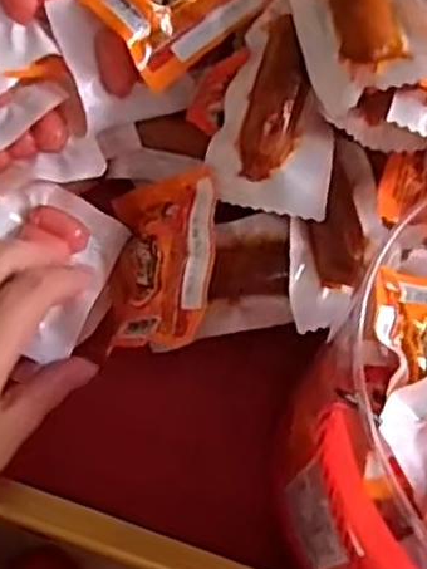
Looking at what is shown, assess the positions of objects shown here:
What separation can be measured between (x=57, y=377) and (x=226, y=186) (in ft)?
0.398

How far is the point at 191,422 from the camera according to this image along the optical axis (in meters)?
0.432

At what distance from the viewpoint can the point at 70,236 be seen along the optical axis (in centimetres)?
41.5

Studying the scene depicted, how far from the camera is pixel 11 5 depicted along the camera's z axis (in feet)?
1.320

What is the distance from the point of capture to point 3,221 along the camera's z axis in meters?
0.407

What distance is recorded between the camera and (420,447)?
31.5cm

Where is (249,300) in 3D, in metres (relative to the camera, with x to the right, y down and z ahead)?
(0.017, 0.008, 0.420)

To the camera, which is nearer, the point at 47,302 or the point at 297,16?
the point at 47,302

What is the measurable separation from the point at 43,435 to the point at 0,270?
10.4 cm

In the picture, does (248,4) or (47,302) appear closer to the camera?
(47,302)

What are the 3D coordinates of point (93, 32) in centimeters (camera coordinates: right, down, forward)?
(-6.0, -12.5, 41.3)

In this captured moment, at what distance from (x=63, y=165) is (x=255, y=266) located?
0.108 metres

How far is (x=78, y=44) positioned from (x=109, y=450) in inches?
8.01

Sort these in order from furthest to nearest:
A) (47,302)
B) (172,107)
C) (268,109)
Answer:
(172,107) → (268,109) → (47,302)

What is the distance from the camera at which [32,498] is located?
415 mm

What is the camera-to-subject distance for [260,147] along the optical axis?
1.290 ft

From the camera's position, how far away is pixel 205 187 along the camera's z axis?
0.412 m

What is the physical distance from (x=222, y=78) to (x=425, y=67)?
100 millimetres

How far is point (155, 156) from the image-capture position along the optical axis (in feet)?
1.464

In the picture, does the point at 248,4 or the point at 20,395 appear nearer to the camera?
the point at 20,395

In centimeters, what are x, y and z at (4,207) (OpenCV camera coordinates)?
(-10.3, -3.8, 41.0)

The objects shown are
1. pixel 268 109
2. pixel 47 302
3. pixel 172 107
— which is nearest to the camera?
pixel 47 302

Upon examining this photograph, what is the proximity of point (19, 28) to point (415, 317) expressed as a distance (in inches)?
9.16
